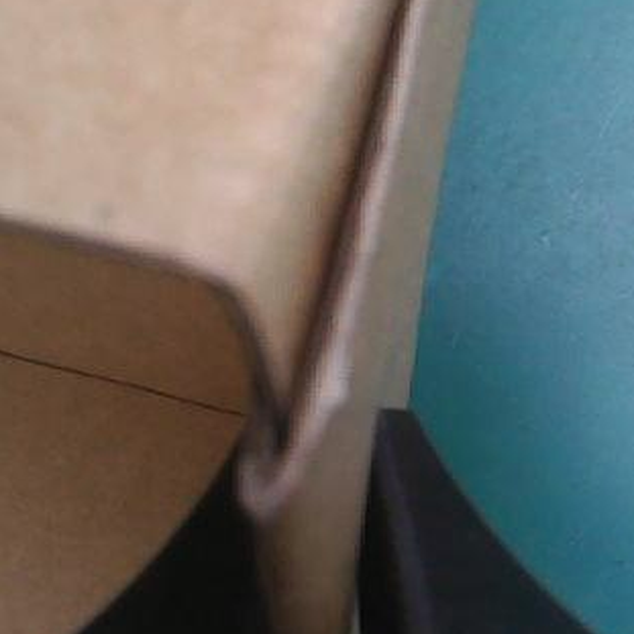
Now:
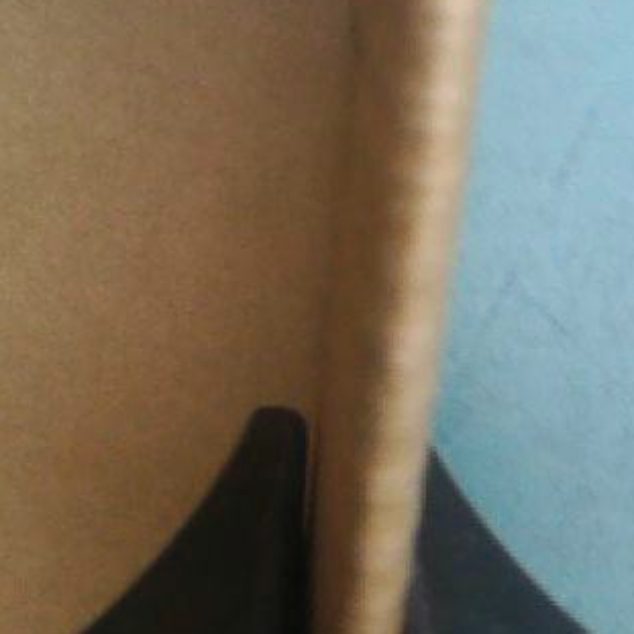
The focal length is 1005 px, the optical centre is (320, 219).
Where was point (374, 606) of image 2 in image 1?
moved
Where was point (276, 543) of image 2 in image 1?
on the gripper
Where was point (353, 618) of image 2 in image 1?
moved
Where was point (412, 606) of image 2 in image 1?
on the gripper
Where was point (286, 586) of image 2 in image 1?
on the gripper
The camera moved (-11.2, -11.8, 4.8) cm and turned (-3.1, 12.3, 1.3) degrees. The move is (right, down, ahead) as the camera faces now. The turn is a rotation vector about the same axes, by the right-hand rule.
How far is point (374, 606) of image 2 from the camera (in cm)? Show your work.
Match in image 1: it moved, so can't triangulate
Estimated depth ≈ 8.2 cm
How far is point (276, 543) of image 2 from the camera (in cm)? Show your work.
Match in image 1: it moves with the camera, so can't triangulate
Estimated depth ≈ 8.8 cm
